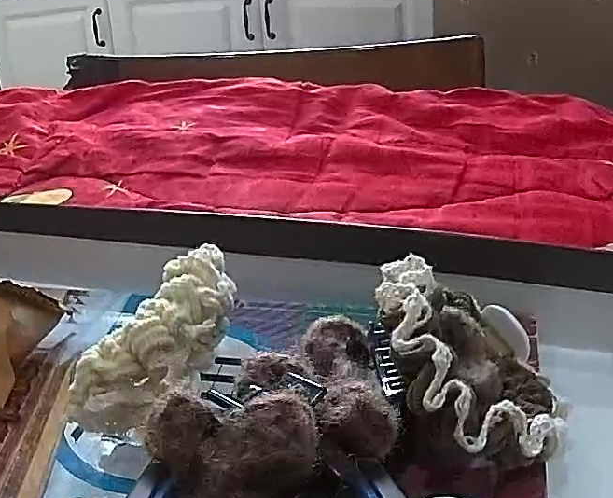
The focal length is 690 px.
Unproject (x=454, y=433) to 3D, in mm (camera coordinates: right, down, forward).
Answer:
(37, 44, 163)

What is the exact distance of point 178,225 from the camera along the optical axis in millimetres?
272

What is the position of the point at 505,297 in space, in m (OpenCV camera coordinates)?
(0.072, 0.016, 0.243)

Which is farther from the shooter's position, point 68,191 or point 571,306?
point 68,191

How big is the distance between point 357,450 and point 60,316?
154mm

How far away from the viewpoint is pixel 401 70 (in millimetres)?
694

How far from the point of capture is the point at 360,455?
127 millimetres

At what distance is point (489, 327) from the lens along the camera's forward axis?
8.23 inches

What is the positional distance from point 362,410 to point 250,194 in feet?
0.856

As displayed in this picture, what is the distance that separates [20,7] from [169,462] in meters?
2.099

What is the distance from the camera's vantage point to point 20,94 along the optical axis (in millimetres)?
580

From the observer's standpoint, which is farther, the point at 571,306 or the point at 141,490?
the point at 571,306

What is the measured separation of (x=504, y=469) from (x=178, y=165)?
0.304 m

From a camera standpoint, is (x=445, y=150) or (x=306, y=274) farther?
(x=445, y=150)

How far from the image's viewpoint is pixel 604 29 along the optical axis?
1181 mm

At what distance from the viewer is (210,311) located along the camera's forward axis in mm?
191

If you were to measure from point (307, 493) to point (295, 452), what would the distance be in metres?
0.011

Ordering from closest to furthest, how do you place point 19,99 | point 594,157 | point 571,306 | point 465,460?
point 465,460 → point 571,306 → point 594,157 → point 19,99

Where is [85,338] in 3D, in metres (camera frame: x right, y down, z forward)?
(-0.084, 0.033, 0.253)

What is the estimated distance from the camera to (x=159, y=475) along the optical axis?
0.383ft

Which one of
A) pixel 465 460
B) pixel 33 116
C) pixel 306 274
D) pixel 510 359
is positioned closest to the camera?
pixel 465 460

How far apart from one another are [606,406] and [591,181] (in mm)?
209

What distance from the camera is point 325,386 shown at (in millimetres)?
137
